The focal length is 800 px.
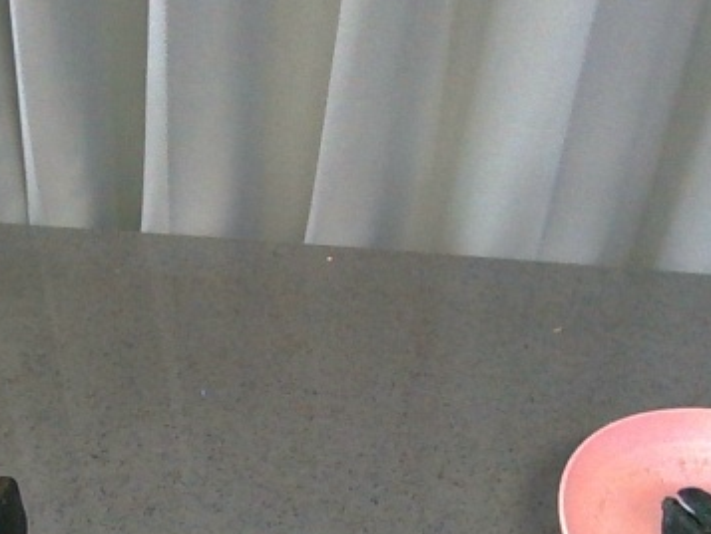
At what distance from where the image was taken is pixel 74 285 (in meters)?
0.650

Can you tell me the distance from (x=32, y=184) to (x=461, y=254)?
0.404 meters

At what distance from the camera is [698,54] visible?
2.216 feet

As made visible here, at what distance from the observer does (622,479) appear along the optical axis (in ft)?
1.518

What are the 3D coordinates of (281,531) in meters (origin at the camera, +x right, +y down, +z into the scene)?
(-0.039, 0.141, 0.414)

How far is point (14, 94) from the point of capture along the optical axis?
27.17 inches

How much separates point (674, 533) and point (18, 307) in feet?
1.964

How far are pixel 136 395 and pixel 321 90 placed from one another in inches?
12.45

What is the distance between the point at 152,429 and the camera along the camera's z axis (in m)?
0.484

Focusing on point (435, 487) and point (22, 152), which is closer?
point (435, 487)

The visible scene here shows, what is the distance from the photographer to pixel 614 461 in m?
0.467

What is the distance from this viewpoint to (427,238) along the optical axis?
0.762m

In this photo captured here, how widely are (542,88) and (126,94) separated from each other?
35.1 centimetres

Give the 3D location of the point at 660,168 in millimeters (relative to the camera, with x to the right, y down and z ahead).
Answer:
(259, -82, 725)

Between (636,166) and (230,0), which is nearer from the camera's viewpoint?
(230,0)

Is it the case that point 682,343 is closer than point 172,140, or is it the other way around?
point 682,343

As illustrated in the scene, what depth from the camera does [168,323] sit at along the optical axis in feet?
1.982

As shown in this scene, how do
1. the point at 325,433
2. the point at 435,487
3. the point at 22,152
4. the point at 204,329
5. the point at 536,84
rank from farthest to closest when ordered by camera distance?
the point at 22,152, the point at 536,84, the point at 204,329, the point at 325,433, the point at 435,487

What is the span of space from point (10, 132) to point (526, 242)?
1.562 ft

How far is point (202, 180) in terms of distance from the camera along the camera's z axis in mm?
721

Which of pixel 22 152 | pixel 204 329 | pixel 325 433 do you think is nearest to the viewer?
pixel 325 433

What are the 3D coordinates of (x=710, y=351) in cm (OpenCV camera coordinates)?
(25.9, 6.4, 61.2)

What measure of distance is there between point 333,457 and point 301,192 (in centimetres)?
32.8
